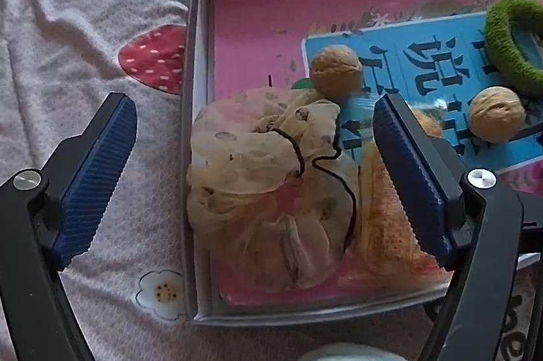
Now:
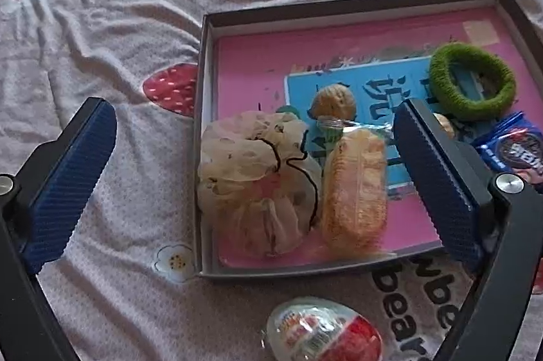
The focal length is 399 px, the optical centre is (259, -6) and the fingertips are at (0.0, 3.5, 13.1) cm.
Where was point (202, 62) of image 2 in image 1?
[193, 23]
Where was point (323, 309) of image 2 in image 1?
out of view
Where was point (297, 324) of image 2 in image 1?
out of view
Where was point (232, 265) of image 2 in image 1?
[239, 303]
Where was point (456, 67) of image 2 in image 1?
[515, 27]
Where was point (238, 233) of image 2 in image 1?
[245, 261]
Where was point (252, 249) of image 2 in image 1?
[266, 282]
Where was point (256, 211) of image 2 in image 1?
[270, 233]
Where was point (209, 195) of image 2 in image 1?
[203, 213]
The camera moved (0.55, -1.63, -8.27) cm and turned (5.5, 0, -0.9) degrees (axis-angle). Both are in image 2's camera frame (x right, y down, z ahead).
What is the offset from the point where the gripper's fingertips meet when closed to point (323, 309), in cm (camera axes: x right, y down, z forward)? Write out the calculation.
Match in image 1: out of view, so can't triangulate
Estimated depth ≈ 17.2 cm
Right of the camera ≈ 3.6 cm
Down from the camera ≈ 18.0 cm
From the fingertips = (right, down, depth) - fingertips = (3.6, 18.0, 17.2) - (0.0, 3.5, 13.1) = (3.6, 14.5, 4.1) cm
Between the fingers? no
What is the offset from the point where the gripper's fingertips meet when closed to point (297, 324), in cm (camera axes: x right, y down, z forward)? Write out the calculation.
Match in image 1: out of view, so can't triangulate
Estimated depth ≈ 16.4 cm
Right of the camera ≈ 2.1 cm
Down from the camera ≈ 18.4 cm
From the fingertips = (right, down, depth) - fingertips = (2.1, 18.4, 16.4) - (0.0, 3.5, 13.1) = (2.1, 14.9, 3.3) cm
Between the fingers? no
